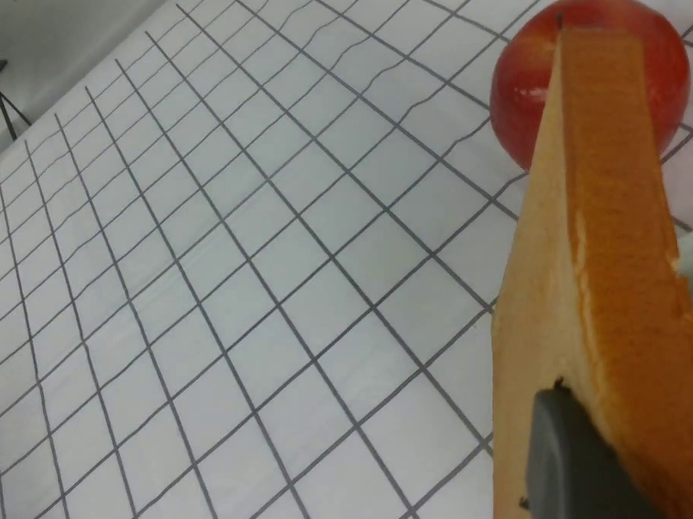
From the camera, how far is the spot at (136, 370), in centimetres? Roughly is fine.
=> About 43 cm.
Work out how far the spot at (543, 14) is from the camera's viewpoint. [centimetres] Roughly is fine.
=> About 30 cm.
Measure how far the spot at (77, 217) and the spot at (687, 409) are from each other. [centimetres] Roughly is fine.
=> About 57 cm.
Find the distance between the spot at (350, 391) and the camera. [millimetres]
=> About 333 mm.
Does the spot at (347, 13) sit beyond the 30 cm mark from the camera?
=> Yes.
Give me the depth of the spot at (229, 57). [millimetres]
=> About 592 mm.
